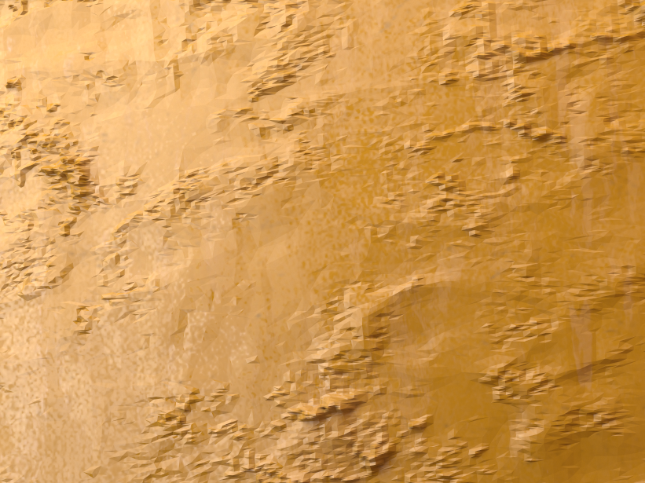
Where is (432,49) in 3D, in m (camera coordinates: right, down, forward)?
(0.16, -0.28, 1.01)

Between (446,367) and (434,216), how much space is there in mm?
222

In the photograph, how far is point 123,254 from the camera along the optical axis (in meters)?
1.15

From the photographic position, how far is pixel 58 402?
3.80 feet

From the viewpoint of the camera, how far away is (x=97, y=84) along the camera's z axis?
1198 mm

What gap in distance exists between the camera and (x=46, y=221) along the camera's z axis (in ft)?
3.93

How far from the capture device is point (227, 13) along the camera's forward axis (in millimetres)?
1136

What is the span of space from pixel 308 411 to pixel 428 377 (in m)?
0.18

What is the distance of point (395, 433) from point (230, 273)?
0.35m

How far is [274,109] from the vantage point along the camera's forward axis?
1092mm

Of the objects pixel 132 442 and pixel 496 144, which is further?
pixel 132 442

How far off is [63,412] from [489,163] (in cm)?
75

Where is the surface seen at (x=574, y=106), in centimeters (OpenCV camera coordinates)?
(35, -20, 93)

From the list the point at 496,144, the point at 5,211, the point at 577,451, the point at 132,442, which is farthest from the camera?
the point at 5,211

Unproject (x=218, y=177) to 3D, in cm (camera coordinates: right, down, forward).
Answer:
(-15, -9, 111)

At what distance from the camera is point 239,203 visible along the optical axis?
1.09 meters

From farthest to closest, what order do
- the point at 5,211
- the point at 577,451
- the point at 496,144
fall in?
the point at 5,211 > the point at 496,144 > the point at 577,451

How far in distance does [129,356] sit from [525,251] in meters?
0.62

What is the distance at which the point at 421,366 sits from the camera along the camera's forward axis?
964mm

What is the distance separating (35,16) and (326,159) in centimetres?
52

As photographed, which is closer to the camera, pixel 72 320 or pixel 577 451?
pixel 577 451

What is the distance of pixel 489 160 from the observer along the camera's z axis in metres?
0.97

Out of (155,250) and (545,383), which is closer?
(545,383)
